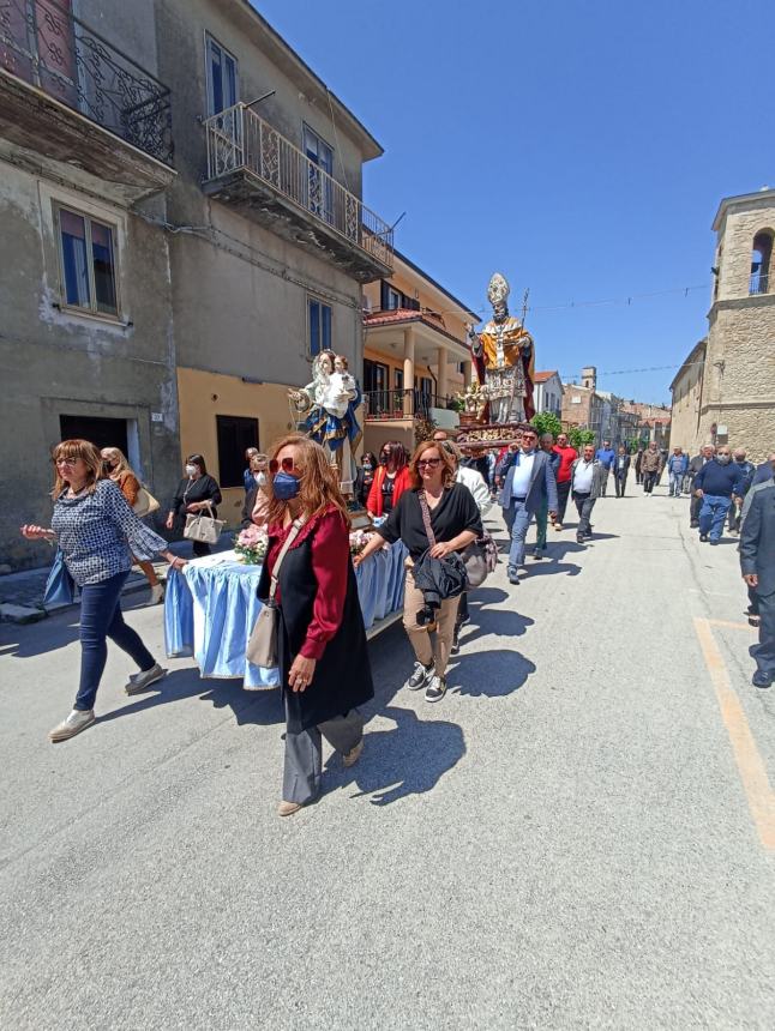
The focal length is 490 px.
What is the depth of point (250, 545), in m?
3.760
